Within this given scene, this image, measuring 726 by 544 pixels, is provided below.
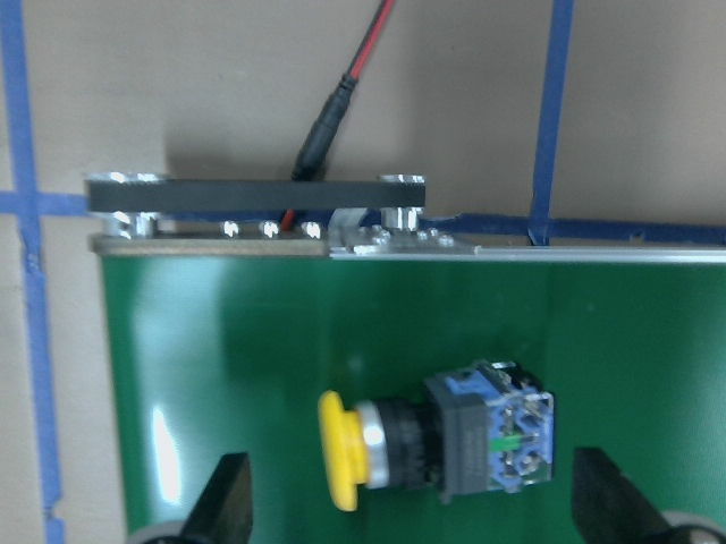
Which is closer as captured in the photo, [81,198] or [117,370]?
[117,370]

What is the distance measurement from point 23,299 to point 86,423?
6.8 cm

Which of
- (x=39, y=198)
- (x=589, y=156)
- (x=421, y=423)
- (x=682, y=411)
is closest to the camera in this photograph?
(x=421, y=423)

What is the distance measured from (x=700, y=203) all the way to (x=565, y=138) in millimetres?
83

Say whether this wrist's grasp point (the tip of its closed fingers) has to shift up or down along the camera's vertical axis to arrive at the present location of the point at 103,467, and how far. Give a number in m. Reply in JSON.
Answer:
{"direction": "down", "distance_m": 0.041}

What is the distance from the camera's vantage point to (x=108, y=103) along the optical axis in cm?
23.2

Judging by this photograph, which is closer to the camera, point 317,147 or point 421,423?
point 421,423

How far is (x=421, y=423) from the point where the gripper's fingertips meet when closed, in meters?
0.02

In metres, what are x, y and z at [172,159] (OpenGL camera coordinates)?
(-0.088, 0.052, -0.240)

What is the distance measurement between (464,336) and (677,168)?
0.523 feet

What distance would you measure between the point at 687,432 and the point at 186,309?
204 millimetres

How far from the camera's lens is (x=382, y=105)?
0.24 m

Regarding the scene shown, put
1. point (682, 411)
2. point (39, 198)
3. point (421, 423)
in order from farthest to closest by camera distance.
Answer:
point (39, 198) > point (682, 411) > point (421, 423)

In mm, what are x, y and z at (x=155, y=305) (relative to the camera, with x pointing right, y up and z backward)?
(-73, -11, -182)

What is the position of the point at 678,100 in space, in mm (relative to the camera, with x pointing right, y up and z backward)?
(154, 86, -259)

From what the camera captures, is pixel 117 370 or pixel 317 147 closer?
pixel 117 370

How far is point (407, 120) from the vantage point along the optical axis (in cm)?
24.7

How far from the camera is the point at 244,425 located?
19.4cm

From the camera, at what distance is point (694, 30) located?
0.828 ft

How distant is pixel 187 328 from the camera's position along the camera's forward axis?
0.18m

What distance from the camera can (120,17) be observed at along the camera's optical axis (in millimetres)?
225

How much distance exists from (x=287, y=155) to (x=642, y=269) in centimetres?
15.8

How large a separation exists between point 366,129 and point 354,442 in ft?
0.47

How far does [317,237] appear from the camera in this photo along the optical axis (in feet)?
0.62

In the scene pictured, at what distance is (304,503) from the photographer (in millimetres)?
203

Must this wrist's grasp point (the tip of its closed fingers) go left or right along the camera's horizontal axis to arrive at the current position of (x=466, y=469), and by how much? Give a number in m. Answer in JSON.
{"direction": "right", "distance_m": 0.021}

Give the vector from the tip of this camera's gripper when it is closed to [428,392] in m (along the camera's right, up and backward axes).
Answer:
(0.010, 0.015, -0.028)
